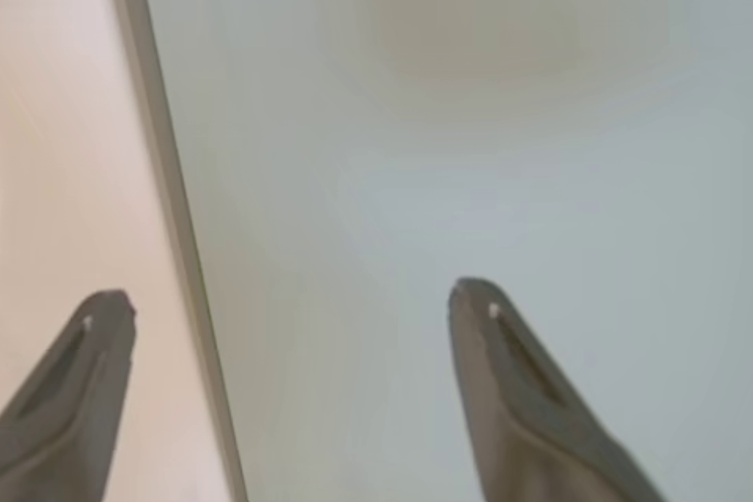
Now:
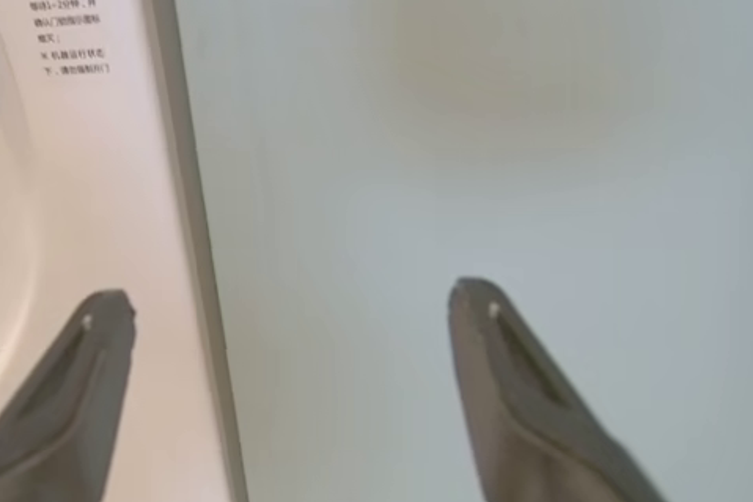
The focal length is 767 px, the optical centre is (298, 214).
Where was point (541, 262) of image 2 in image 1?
[535, 183]
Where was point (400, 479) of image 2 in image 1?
[392, 418]
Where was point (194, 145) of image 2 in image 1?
[158, 69]
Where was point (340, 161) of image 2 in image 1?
[317, 80]
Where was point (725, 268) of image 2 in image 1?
[731, 182]
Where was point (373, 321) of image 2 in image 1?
[359, 254]
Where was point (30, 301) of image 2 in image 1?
out of view
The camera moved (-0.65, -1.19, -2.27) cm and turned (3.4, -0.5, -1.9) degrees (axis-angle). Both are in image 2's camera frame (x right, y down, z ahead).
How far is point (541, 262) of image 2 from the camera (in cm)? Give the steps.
Same point in image 1: (535, 183)
Lens distortion: small
Corrected for the turn = (535, 183) rotated by (-3.4, 0.5, 1.9) degrees = (542, 237)
Disparity in y = 237 - 262 = -25 px
Pixels from centre = 237 - 214 = 23 px
Depth = (focal length * move down - pixels from centre * move ahead) / disparity = (767 * (-1.19) - 23 * (-2.27)) / (-25) = (-912.73 - (-52.21)) / (-25) = -860.52 / (-25) = 34.4 cm
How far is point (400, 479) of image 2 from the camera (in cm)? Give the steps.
Same point in image 1: (392, 418)
Lens distortion: small
Corrected for the turn = (392, 418) rotated by (-3.4, 0.5, 1.9) degrees = (393, 471)
Disparity in y = 471 - 479 = -8 px, too small to triangulate
Depth by eye ~ 42.0 cm
